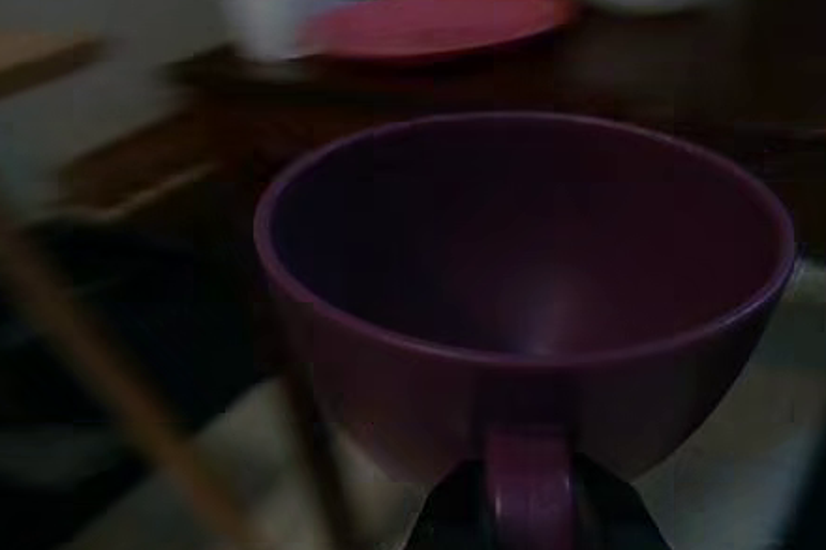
Q: Width across the cup at (x=524, y=290), please. Give it in centimetres.
A: about 7.8cm
